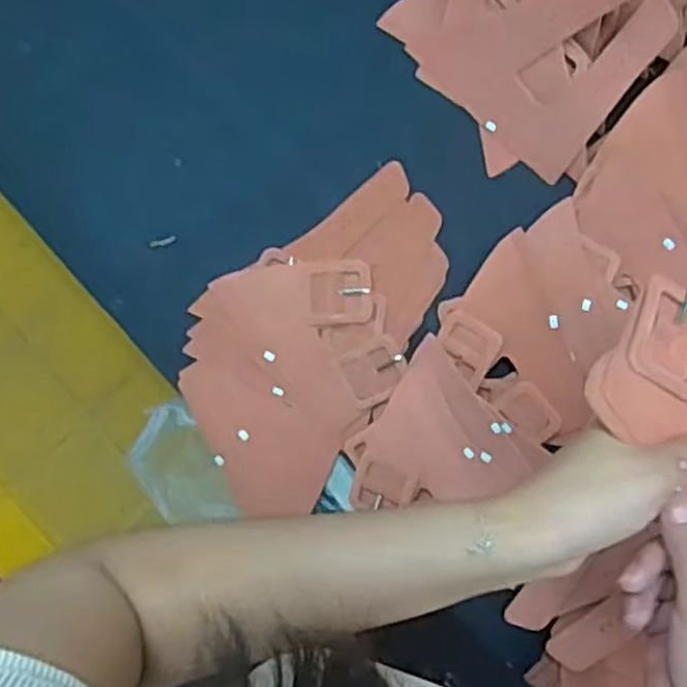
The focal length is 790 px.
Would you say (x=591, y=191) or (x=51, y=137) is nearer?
(x=591, y=191)

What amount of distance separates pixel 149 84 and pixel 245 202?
114mm

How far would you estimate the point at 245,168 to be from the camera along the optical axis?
25.54 inches

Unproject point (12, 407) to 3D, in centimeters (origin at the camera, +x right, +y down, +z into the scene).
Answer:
(-58.2, 11.7, 151.9)

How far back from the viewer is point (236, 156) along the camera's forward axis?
2.128 feet

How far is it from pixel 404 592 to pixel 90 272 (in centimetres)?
41.0

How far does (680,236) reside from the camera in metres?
0.524

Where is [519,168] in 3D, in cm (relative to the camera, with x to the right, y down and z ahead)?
(13.6, -13.3, 59.0)

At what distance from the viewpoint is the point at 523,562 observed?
347 mm

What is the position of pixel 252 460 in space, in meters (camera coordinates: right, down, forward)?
(-0.066, 0.090, 0.621)

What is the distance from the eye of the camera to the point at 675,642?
13.74 inches

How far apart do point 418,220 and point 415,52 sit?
0.421ft

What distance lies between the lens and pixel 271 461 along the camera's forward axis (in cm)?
61.9

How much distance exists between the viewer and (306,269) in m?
0.596

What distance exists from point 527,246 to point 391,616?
307mm

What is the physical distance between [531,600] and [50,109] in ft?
1.723

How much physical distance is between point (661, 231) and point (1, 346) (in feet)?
4.221

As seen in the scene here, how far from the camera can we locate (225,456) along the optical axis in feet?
2.057

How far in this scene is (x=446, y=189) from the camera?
620 millimetres
